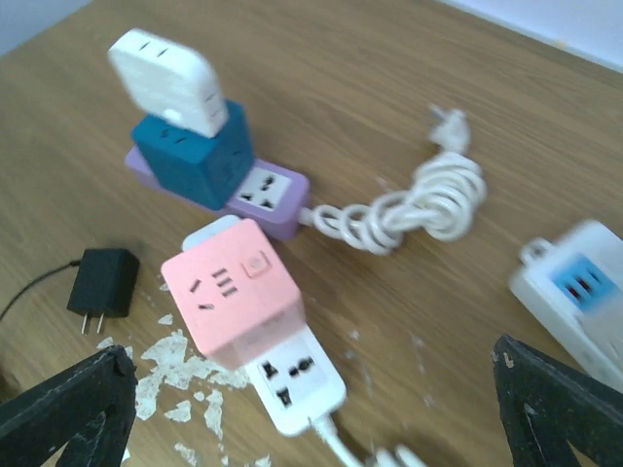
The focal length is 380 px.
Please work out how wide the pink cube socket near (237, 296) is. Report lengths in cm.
I'd estimate 5.8 cm.

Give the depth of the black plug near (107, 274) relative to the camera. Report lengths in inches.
Its depth is about 11.0 in.

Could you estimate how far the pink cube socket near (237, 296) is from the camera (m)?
Maybe 0.200 m.

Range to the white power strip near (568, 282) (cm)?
About 25.6 cm from the camera.

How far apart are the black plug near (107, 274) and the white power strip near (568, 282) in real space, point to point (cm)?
Estimated: 32.6 cm.

